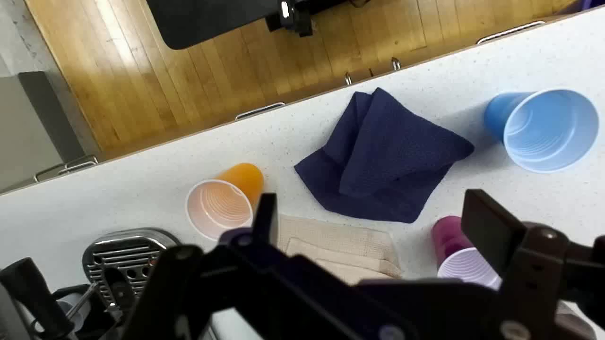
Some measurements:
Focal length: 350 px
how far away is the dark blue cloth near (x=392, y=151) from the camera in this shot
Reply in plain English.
The dark blue cloth near (x=392, y=151) has a depth from the camera of 45.9 cm.
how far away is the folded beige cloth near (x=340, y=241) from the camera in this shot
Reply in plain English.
The folded beige cloth near (x=340, y=241) has a depth from the camera of 56.5 cm.
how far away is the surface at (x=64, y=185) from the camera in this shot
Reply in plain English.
The surface at (x=64, y=185) has a depth from the camera of 62.4 cm.
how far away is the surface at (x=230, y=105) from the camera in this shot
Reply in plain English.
The surface at (x=230, y=105) has a depth from the camera of 139.1 cm.
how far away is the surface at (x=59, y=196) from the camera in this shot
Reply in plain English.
The surface at (x=59, y=196) has a depth from the camera of 63.3 cm.
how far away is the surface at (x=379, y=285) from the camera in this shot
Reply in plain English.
The surface at (x=379, y=285) has a depth from the camera of 9.7 cm.
